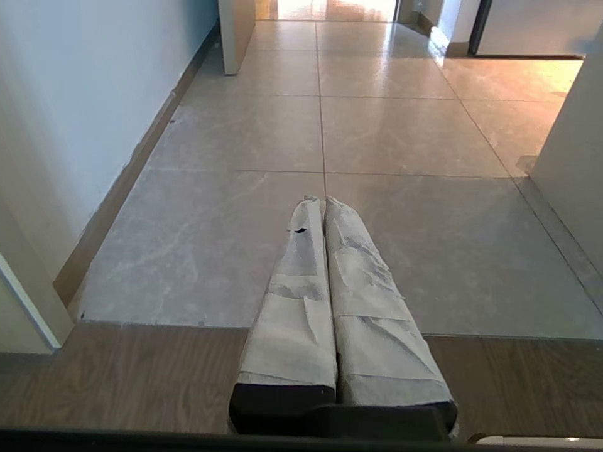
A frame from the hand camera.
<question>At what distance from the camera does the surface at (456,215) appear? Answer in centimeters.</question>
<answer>The surface at (456,215) sits about 120.6 cm away.</answer>
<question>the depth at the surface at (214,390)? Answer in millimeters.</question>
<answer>About 772 mm.</answer>
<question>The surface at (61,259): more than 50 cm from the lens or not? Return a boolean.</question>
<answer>True</answer>
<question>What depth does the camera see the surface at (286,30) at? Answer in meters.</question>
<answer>I'd estimate 2.599 m.</answer>
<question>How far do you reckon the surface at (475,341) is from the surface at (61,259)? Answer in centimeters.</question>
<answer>93.5 cm or so.</answer>
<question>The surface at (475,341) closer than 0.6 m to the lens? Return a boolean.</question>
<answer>False</answer>
